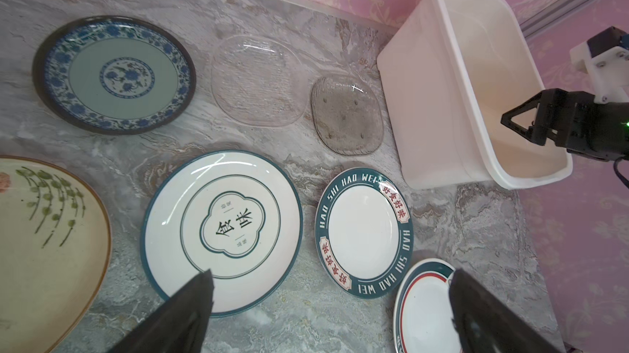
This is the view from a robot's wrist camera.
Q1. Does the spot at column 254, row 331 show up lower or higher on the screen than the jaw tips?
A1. Lower

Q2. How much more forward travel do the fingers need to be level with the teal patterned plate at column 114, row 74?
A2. 9.5 in

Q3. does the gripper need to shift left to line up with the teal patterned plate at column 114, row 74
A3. Yes

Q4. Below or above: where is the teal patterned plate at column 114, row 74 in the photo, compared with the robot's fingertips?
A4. Above

